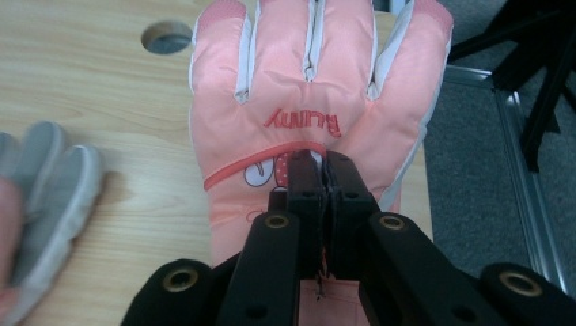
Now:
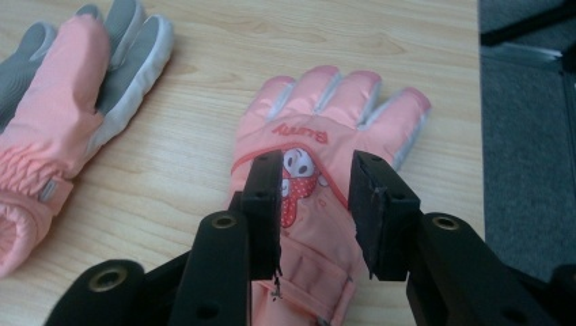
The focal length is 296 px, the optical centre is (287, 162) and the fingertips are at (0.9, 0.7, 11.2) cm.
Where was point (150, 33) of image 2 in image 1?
[73, 169]
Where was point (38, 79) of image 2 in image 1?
out of view
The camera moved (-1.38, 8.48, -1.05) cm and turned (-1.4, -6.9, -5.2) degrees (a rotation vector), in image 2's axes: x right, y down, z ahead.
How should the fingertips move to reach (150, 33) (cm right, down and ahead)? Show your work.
Match in image 1: (73, 169)
Lens distortion: small
Corrected for the turn = (73, 169) rotated by (1.4, 6.9, 5.2) degrees = (124, 145)
Disparity in y = 145 - 33 = 112 px
Pixels from centre = 145 - 162 = -17 px
Depth = (focal length * move down - pixels from centre * move ahead) / disparity = (296 * 8.48 - (-17) * (-1.05)) / 112 = (2510.08 - 17.85) / 112 = 2492.23 / 112 = 22.3 cm
Right of the camera ≈ -10.4 cm
Down from the camera ≈ -9.8 cm
From the fingertips = (right, down, depth) - fingertips = (-10.4, -9.8, 22.3) - (0.9, 0.7, 11.2) = (-11.3, -10.5, 11.1) cm
Is that point where the fingertips would close? no
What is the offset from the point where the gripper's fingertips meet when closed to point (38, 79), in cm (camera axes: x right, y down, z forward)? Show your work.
Match in image 1: out of view, so can't triangulate
Estimated depth ≈ 17.6 cm
Right of the camera = (x - centre x) * depth / focal length = (38 - 287) * 17.6 / 296 = -14.8 cm
Down from the camera = (y - centre y) * depth / focal length = (79 - 162) * 17.6 / 296 = -4.9 cm
From the fingertips = (right, down, depth) - fingertips = (-14.8, -4.9, 17.6) - (0.9, 0.7, 11.2) = (-15.7, -5.6, 6.4) cm
Is that point where the fingertips would close? no
